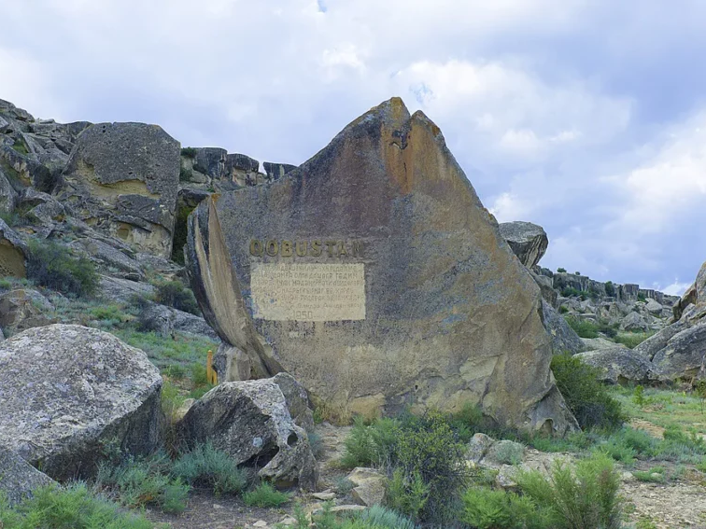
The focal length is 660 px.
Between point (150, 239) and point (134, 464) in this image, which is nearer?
point (134, 464)

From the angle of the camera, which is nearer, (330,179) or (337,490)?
(337,490)

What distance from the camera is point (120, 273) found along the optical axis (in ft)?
59.2

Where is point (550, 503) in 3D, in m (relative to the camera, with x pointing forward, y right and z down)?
(4.37, 1.31, 1.58)

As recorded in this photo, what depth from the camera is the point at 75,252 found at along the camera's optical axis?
57.3ft

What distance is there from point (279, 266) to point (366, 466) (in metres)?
2.73

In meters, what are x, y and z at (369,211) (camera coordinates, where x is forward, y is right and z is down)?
(7.50, 0.19, -0.61)

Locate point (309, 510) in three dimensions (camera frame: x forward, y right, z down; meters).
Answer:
(4.25, -0.28, 1.60)

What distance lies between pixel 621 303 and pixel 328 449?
5067 centimetres

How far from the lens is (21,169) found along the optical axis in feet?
75.5

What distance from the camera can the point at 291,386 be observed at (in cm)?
656

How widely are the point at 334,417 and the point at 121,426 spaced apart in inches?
130

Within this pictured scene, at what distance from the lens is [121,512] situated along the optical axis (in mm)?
3617

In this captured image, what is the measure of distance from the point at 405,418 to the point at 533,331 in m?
1.79

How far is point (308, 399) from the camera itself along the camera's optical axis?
7223mm

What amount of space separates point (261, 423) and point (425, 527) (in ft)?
4.66

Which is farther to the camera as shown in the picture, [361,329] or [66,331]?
[361,329]

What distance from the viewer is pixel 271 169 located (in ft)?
134

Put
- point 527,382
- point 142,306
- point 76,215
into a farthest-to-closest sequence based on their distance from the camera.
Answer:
point 76,215 > point 142,306 > point 527,382

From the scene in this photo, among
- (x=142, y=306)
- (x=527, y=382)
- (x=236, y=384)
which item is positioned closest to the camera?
(x=236, y=384)

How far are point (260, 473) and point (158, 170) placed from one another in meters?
22.1

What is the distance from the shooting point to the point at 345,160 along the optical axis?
7503mm

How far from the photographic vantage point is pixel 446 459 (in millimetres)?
4766
